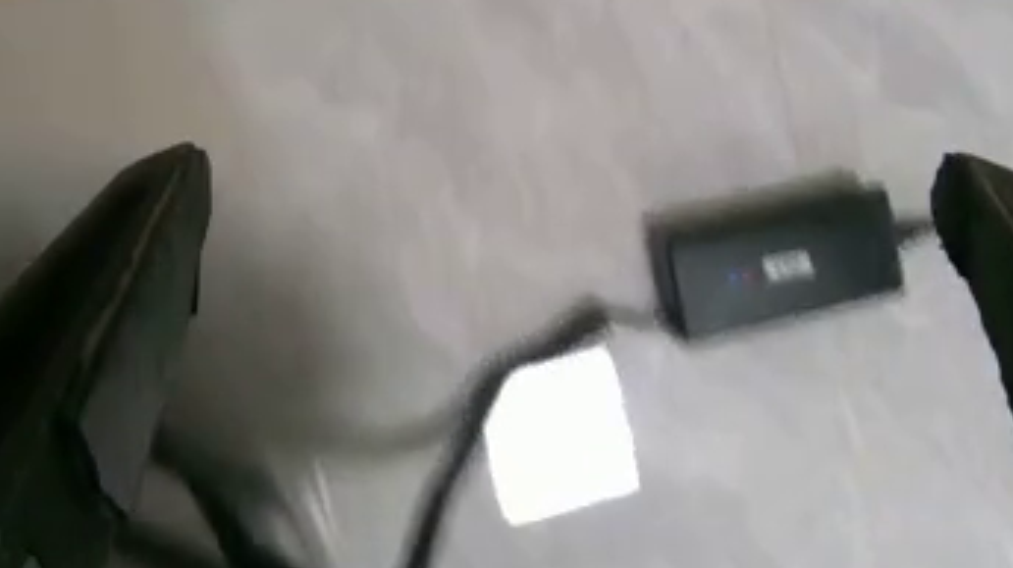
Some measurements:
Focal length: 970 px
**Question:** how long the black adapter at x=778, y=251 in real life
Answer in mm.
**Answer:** 210 mm

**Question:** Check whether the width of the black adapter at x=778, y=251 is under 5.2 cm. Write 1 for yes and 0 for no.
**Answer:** 0

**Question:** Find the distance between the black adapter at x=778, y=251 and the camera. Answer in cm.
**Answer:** 80.6 cm

